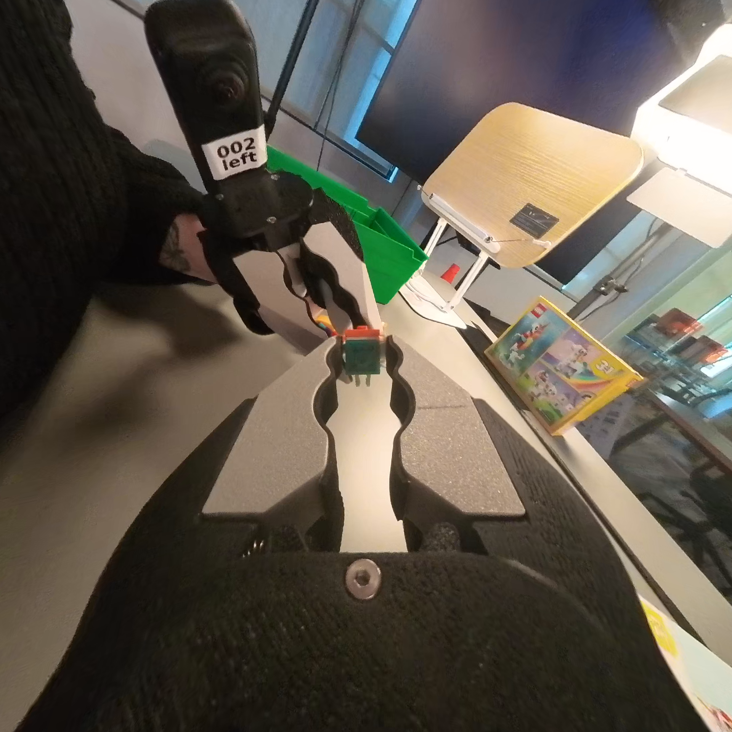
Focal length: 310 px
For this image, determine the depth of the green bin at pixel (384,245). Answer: The depth of the green bin at pixel (384,245) is 16.9 inches.
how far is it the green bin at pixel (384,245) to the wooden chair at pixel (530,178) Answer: The green bin at pixel (384,245) and the wooden chair at pixel (530,178) sit about 12.5 inches from each other.
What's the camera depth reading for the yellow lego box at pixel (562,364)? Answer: The depth of the yellow lego box at pixel (562,364) is 19.2 inches.
